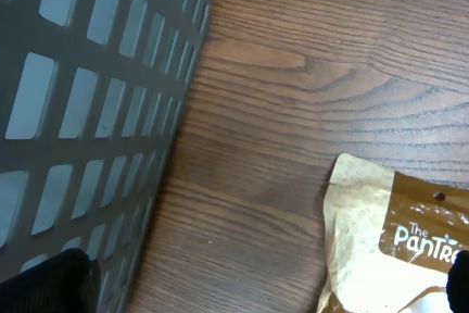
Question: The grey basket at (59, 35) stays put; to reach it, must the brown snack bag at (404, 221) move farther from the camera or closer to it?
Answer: Closer.

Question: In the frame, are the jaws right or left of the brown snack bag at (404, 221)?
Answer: Left.

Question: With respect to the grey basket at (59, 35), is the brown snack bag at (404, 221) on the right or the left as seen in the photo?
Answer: Right.

